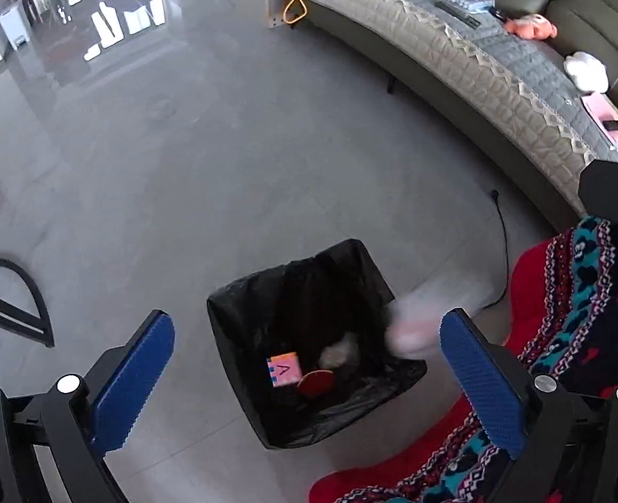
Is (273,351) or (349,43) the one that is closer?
(273,351)

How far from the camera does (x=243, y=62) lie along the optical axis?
4.208 feet

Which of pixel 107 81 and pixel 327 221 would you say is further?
pixel 107 81

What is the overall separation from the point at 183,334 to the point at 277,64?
114.7cm

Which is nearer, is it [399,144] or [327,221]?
[327,221]

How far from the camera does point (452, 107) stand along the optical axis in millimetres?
911

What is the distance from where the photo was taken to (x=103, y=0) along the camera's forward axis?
1.854 metres

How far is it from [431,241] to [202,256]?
26.57 inches

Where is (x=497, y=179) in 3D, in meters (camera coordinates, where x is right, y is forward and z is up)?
(0.697, 1.058, 0.256)

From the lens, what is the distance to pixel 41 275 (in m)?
0.844

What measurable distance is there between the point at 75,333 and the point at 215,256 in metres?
0.506

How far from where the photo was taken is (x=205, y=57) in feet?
4.293

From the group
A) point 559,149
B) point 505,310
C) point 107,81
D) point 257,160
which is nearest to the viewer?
point 559,149

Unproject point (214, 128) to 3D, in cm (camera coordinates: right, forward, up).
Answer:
(-34.4, 110.5, 44.1)

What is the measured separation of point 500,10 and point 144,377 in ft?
5.015

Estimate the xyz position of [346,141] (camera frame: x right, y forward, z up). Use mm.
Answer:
(130, 1096, 381)

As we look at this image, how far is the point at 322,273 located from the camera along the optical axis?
0.708m

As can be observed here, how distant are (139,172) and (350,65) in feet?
3.214

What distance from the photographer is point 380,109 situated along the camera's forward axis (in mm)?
1170

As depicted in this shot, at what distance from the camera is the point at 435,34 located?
2.519ft

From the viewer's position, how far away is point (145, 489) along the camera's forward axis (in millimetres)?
625

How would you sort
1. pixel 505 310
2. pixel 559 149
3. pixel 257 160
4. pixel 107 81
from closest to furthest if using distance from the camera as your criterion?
pixel 559 149
pixel 505 310
pixel 257 160
pixel 107 81

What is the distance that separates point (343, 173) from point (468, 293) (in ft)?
1.781
